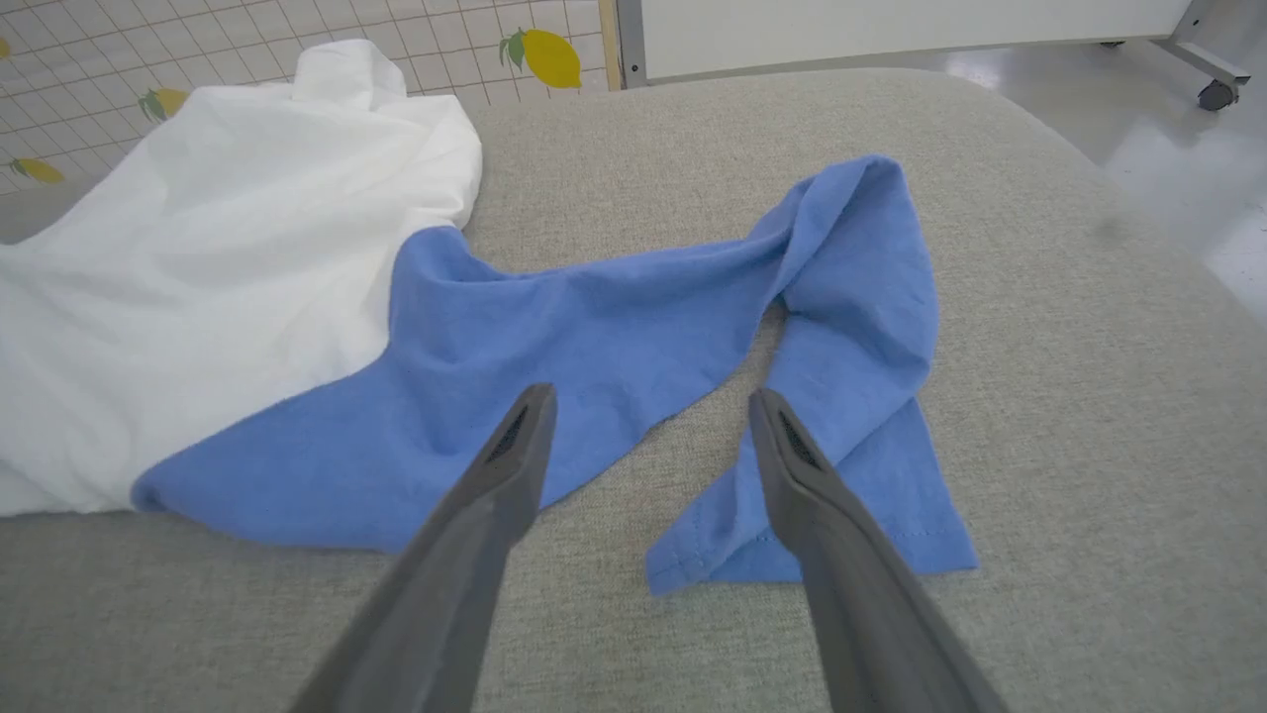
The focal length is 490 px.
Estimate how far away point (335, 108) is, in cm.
25.8
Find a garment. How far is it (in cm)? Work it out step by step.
Location: (328, 473)
Endpoints: (138, 479), (929, 360)
Size in pixels = sqrt((929 - 138)^2 + (479 - 360)^2) = 800 px
Real size ≈ 26.4 cm
Depth = focal length * real size / size in pixels = 490 * 26.4 / 800 = 16.2 cm
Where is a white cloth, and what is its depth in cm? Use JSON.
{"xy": [195, 293], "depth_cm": 20.6}
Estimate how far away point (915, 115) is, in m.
0.292
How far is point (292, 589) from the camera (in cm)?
14.1
